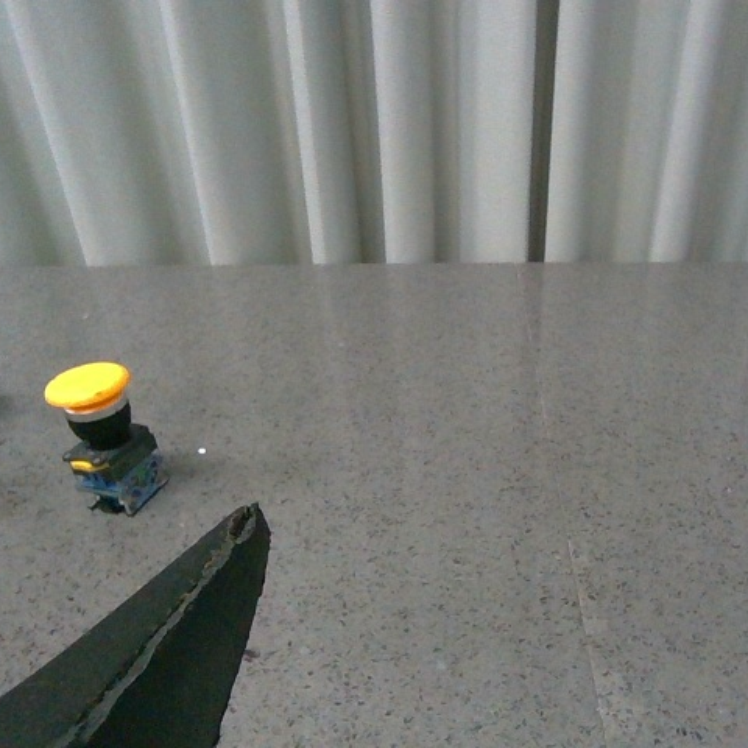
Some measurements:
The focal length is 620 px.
Determine if the end effector, advanced 0.08 m along its pointing direction, would still be short of the yellow cap at pixel (86, 388). Return JSON.
Answer:
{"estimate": true}
how far sideways is the yellow cap at pixel (86, 388) from the tool tip
In metres, please. Return JSON. Count right as positive.
Answer:
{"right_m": -0.189}
